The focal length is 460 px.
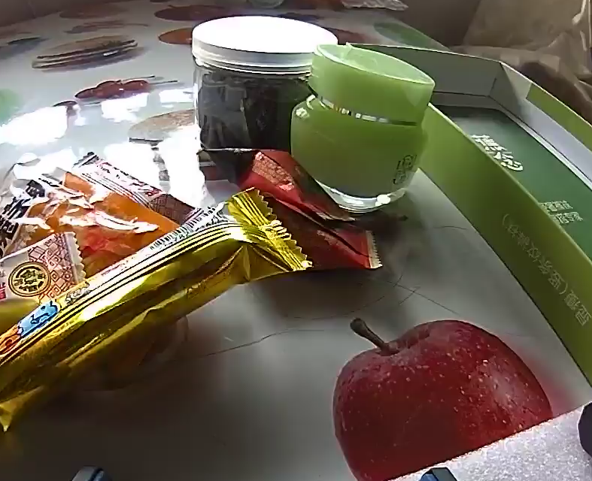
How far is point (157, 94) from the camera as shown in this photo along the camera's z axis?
11.20 inches

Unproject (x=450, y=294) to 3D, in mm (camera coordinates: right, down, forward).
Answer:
(62, 19, 177)

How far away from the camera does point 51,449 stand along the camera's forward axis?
0.11m

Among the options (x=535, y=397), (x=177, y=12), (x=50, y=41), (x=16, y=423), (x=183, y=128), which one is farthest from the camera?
(x=177, y=12)

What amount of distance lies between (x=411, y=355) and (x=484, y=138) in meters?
0.20

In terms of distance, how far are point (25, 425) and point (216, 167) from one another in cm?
14.6

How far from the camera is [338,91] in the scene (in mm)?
175

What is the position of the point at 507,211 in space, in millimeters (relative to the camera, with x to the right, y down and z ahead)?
(93, -17, 190)

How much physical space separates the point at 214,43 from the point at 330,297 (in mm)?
123

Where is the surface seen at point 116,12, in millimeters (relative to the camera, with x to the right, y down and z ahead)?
(-200, -285, 477)

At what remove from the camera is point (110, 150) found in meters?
0.23

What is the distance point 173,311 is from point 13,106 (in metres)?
0.25

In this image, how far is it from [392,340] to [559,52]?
72.9 cm

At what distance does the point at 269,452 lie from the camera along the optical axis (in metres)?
0.12

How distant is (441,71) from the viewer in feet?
1.07

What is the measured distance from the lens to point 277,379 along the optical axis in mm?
138

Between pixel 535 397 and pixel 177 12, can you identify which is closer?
pixel 535 397

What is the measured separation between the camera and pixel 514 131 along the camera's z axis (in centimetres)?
31.2

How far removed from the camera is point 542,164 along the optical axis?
0.28 meters

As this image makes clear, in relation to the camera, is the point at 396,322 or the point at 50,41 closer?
the point at 396,322

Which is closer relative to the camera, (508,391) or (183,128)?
(508,391)

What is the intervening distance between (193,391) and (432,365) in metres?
0.08

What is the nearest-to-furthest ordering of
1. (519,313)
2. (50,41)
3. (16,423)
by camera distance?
(16,423) → (519,313) → (50,41)
